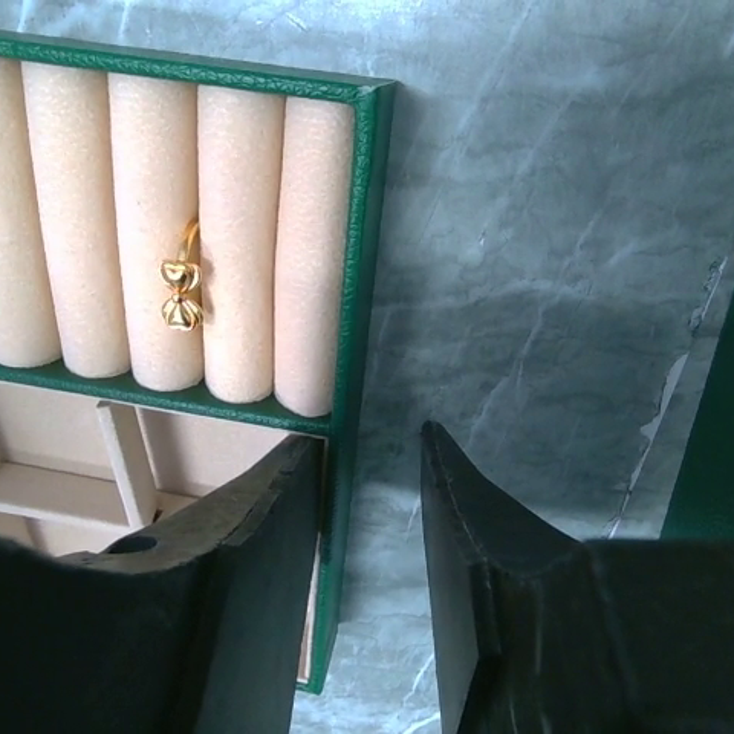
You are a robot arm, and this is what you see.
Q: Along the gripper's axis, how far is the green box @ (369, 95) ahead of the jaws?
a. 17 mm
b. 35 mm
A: a
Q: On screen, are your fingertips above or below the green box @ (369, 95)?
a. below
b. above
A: a
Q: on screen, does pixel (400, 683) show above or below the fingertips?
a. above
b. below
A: b
